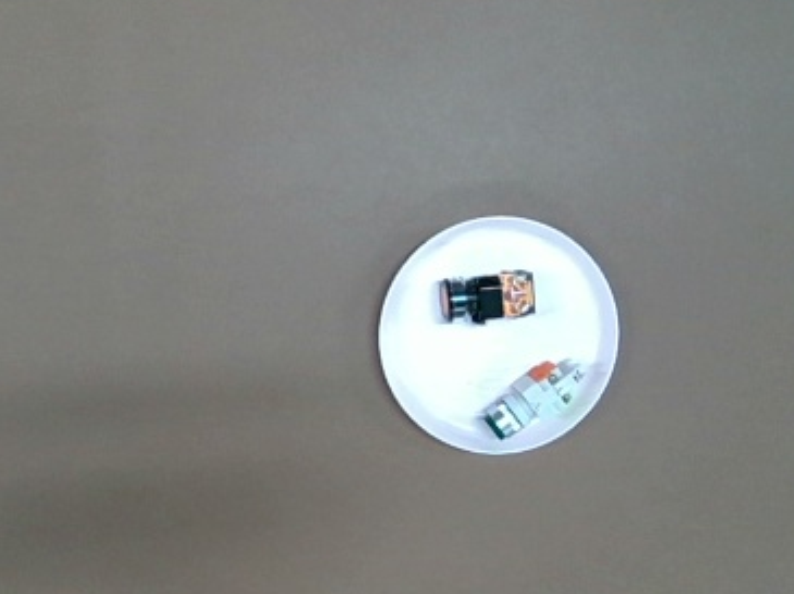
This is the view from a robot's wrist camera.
How broad is the white plate, in cm? Number only.
=> 18.6
